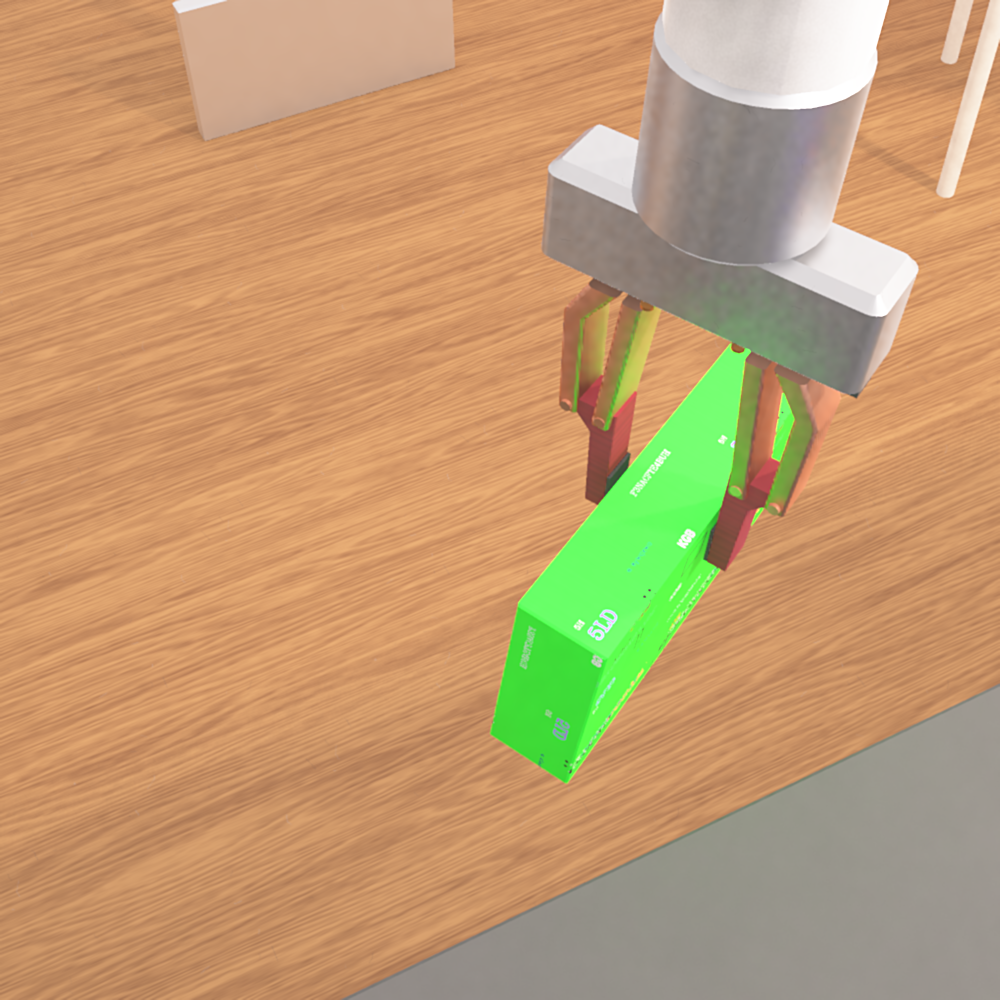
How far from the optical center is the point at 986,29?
6.823 ft

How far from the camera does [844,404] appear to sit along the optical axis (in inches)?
79.69

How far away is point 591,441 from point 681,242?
0.438ft

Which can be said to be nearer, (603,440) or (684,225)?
(684,225)

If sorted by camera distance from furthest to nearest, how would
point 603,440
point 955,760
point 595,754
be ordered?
point 595,754
point 955,760
point 603,440

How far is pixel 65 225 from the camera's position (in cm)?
228.9

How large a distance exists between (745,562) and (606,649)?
4.557 ft

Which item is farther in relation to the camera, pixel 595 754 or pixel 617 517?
pixel 595 754

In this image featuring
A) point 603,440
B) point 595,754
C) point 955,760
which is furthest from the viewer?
point 595,754

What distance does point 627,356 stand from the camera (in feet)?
1.637

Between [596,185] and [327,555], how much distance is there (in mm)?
1445

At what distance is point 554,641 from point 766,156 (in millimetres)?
187

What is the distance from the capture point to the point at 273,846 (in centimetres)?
160.5

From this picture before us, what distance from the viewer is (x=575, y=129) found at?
2434 millimetres

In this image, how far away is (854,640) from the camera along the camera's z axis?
1.772 metres

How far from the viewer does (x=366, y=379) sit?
6.774 feet

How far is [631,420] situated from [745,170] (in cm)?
16.2

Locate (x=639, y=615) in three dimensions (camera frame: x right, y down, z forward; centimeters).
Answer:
(4.9, 4.0, 50.0)

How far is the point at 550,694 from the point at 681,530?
0.253ft

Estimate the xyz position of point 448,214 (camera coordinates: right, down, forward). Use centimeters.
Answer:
(-8.3, -45.9, 229.6)

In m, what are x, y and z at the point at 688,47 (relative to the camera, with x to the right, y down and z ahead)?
(0.051, -0.122, 0.383)

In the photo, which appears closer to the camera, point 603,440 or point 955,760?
point 603,440

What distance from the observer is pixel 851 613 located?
1.797 meters
